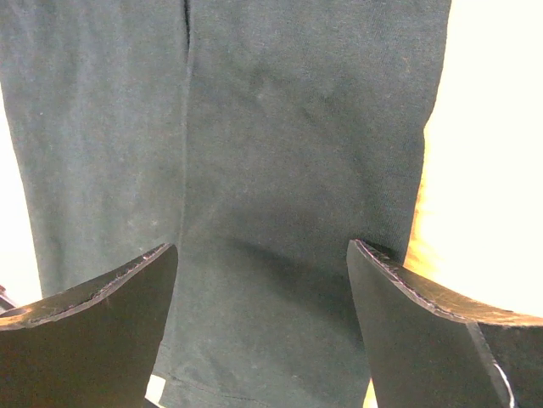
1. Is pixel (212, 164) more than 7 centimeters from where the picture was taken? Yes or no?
Yes.
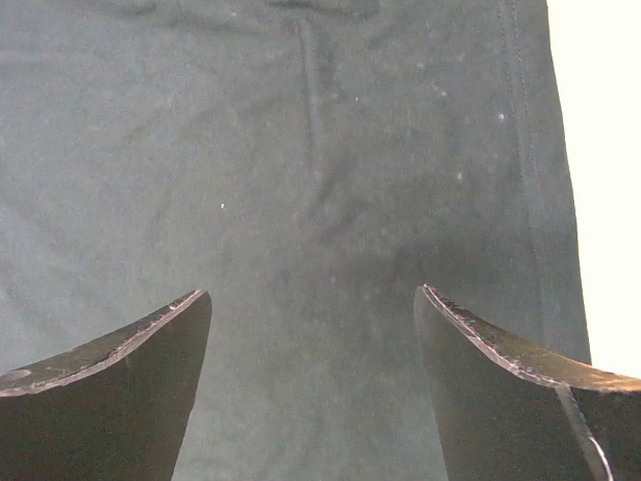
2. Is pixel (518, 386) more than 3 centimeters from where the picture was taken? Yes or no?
Yes.
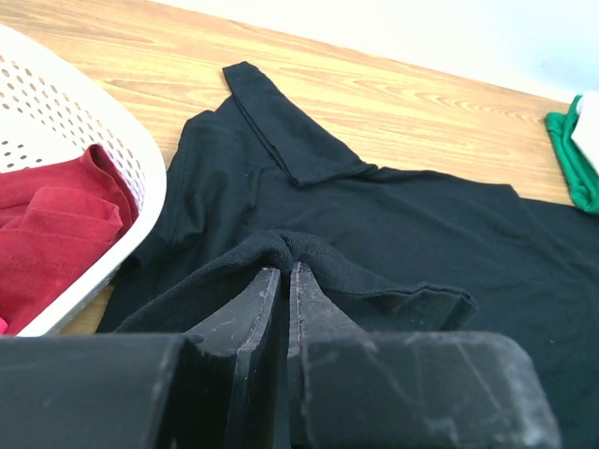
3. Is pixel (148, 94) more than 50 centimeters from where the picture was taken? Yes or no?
No.
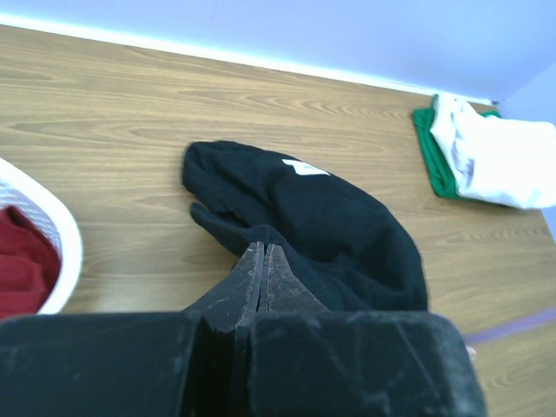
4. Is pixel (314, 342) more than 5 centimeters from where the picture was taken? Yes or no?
No.
